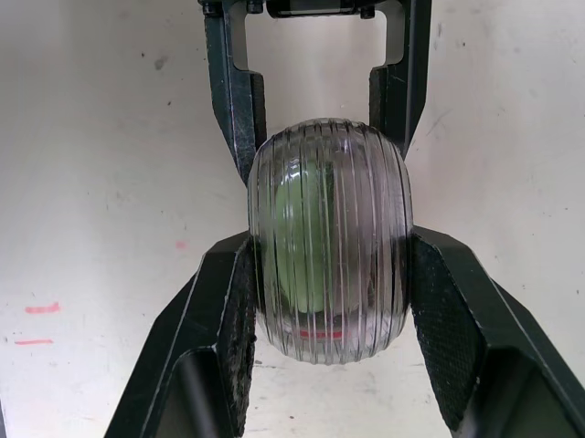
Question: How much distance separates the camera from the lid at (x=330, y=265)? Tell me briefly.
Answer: 8.4 cm.

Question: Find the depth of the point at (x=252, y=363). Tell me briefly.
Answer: Estimated at 8.8 cm.

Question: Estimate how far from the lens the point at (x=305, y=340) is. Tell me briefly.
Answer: About 9.0 cm.

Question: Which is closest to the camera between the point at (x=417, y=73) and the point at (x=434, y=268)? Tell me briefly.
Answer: The point at (x=434, y=268) is the nearer one.

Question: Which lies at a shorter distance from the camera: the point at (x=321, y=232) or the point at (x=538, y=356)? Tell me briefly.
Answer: The point at (x=538, y=356) is closer to the camera.

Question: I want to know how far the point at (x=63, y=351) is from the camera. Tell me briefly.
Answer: Its depth is about 20.8 cm.

